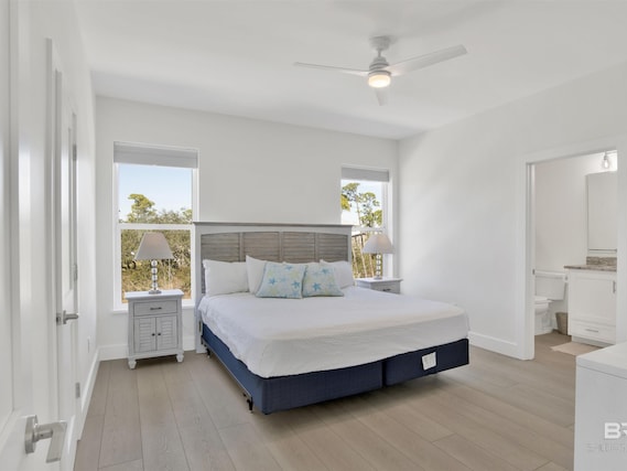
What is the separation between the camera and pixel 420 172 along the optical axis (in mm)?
5246

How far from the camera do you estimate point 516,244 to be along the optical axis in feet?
13.0

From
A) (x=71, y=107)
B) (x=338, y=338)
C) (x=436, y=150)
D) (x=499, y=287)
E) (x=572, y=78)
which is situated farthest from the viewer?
(x=436, y=150)

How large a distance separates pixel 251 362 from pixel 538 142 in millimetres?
3417

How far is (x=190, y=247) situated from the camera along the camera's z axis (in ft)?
14.6

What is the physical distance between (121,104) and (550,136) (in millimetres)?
4322

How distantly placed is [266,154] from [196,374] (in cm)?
259

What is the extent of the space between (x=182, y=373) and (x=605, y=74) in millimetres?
4599

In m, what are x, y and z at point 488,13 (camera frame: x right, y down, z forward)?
(1.12, -1.42, 2.42)

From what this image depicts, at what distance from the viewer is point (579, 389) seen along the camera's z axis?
120cm

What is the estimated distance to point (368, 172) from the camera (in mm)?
5497

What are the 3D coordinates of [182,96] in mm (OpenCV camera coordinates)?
(-1323, -1404, 3908)

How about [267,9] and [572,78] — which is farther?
[572,78]

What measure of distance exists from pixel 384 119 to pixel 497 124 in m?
1.28

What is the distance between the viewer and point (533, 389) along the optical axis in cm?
311

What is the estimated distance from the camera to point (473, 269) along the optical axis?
4448 millimetres

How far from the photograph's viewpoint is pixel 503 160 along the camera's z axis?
412 centimetres

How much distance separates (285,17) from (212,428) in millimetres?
2741

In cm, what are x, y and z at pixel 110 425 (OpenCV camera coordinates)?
(-136, 128, 262)

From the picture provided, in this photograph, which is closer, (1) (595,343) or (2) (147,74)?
(2) (147,74)

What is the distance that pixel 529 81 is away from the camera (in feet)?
11.3

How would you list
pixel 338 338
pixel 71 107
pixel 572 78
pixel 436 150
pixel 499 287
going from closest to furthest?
pixel 71 107
pixel 338 338
pixel 572 78
pixel 499 287
pixel 436 150

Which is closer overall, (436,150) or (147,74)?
(147,74)
